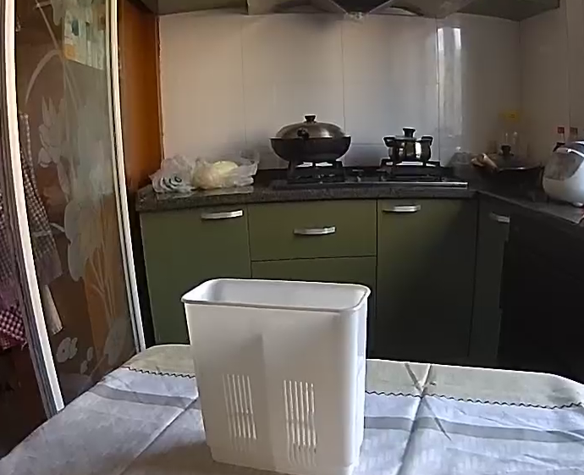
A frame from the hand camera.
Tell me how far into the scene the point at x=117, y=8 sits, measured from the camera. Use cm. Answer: Roughly 168.3cm.
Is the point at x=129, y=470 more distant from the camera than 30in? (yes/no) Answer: No.
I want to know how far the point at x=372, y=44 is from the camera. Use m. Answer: Roughly 2.298m.
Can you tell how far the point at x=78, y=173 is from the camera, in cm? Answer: Roughly 135.4cm.
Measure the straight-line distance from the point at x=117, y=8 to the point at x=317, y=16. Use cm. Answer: Roughly 94.8cm.
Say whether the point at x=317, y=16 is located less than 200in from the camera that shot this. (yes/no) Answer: Yes.
